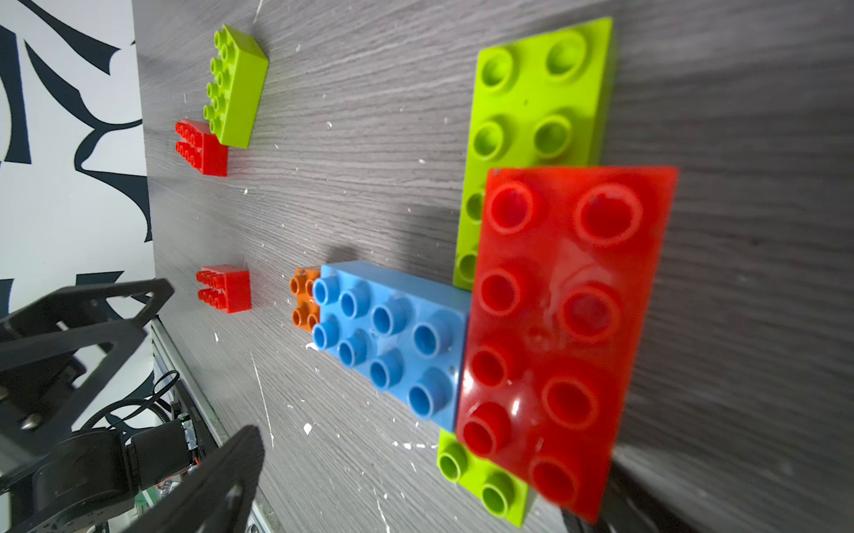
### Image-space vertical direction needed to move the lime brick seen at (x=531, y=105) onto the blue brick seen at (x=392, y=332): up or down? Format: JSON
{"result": "down"}

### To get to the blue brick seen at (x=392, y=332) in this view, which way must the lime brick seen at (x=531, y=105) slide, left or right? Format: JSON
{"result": "left"}

